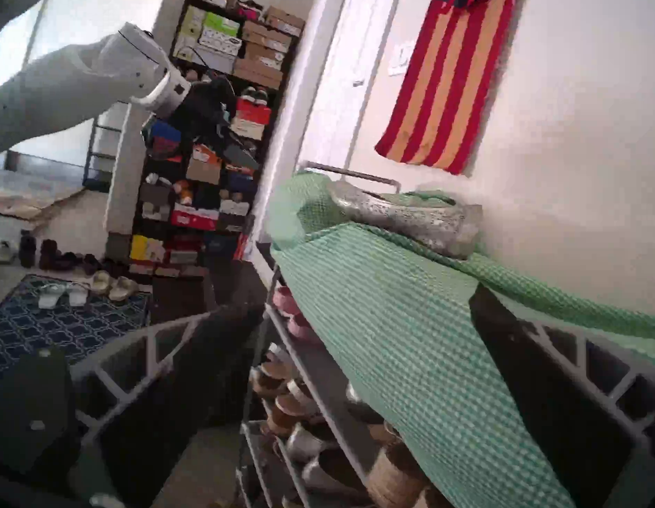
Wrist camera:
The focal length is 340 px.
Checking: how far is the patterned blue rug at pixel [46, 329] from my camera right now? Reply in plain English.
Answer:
Looks like 1485 millimetres.
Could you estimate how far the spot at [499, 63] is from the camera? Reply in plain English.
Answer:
Somewhere near 642 millimetres.
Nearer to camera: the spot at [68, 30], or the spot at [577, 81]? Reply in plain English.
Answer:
The spot at [577, 81] is nearer.
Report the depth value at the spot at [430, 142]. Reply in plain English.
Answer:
The spot at [430, 142] sits about 811 millimetres away.
